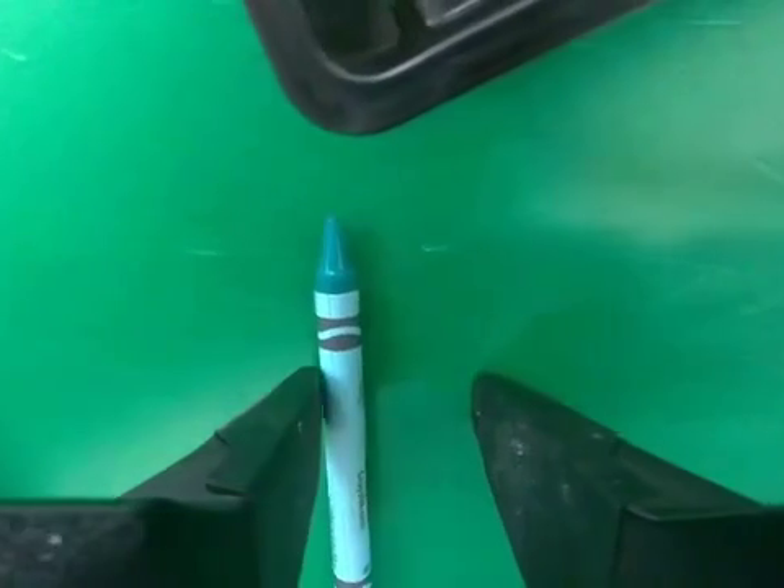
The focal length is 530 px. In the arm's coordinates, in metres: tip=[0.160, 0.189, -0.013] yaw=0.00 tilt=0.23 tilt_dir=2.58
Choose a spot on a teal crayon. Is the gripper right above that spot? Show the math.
Teal crayon: pixel (340, 376)
Where the gripper would land: (403, 391)
Gap right in the picture ≈ -0.011 m
Gap up in the picture ≈ 0.007 m
Picture right, in the arm's axes = (cos(yaw), sin(yaw)) = (cos(0.00), sin(0.00)) = (1.000, 0.000)
Picture up, in the arm's axes = (-sin(yaw), cos(yaw)) = (0.000, 1.000)
Move = gap right × picture right + gap up × picture up = -0.011 × (1.000, 0.000) + 0.007 × (0.000, 1.000) = (-0.011, 0.007) m
New position = tip + move = (0.160, 0.189) + (-0.011, 0.007) = (0.149, 0.196) m
Length of the move = √((-0.011)² + 0.007²) = 0.013 m
Lined up (within 0.02 m)? 0.013 < 0.02, so yes
